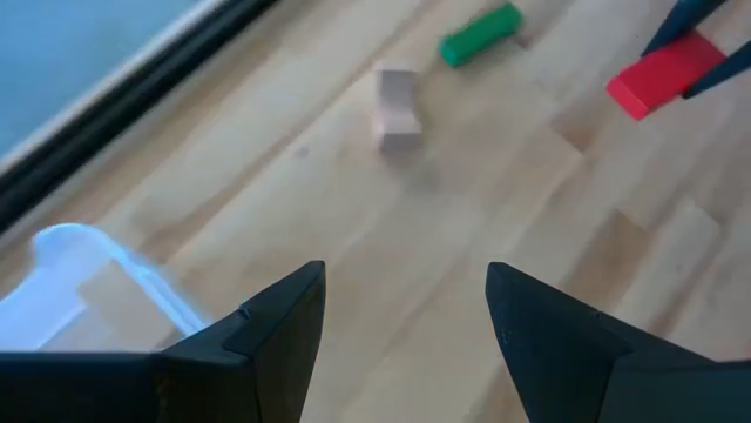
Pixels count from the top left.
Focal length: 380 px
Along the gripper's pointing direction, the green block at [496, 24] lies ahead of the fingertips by 26.0 centimeters.
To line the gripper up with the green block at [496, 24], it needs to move 9.0 centimeters right.
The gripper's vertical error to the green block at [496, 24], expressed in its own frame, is 9.8 centimeters up.
